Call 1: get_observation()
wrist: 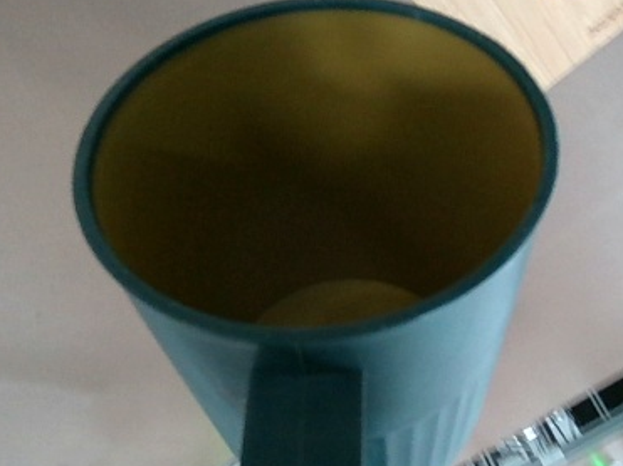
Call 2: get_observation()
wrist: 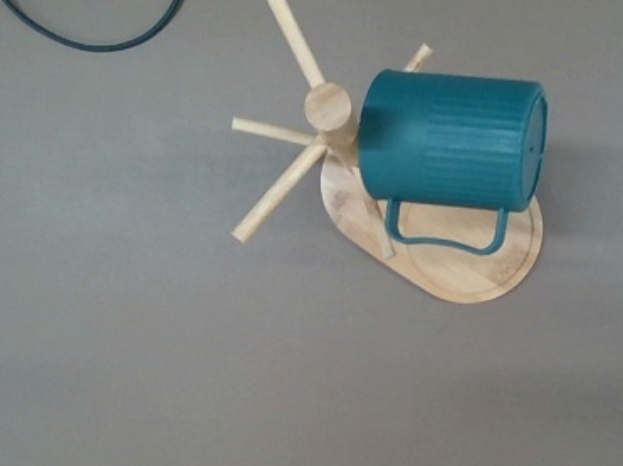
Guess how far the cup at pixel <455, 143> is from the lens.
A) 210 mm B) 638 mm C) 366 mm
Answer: C)
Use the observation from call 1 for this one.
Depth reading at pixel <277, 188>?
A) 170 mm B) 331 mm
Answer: A)
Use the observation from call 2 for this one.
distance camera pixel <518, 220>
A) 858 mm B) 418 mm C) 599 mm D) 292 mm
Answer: C)
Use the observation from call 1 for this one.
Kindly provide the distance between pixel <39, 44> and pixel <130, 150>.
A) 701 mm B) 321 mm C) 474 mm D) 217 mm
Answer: B)
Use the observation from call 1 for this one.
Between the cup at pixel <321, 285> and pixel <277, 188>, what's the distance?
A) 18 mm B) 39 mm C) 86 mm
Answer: B)
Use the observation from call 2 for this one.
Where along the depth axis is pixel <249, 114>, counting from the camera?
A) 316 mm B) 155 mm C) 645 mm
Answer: C)
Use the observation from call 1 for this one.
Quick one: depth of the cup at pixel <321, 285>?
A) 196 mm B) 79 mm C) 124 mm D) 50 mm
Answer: A)
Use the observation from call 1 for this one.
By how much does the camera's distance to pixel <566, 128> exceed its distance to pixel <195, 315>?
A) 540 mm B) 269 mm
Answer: A)
